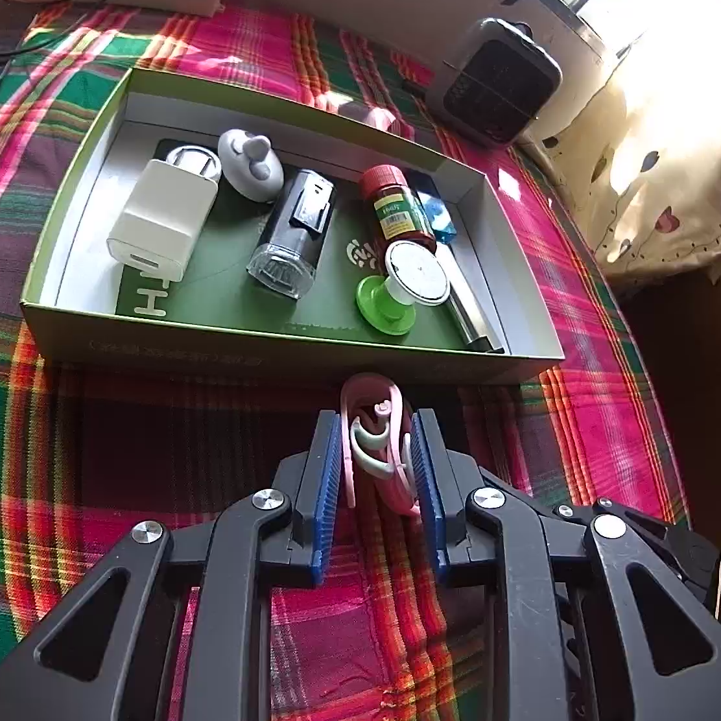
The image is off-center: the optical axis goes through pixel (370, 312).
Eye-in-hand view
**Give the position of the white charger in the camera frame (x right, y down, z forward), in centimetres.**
(-7.7, -3.7, 13.1)

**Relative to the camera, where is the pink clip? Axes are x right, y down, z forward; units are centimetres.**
(0.1, 3.0, 15.2)

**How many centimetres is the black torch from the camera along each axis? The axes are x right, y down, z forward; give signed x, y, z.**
(-3.3, -3.5, 16.3)

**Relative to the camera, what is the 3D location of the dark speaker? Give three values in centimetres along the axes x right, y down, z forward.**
(13.1, -24.4, 34.0)

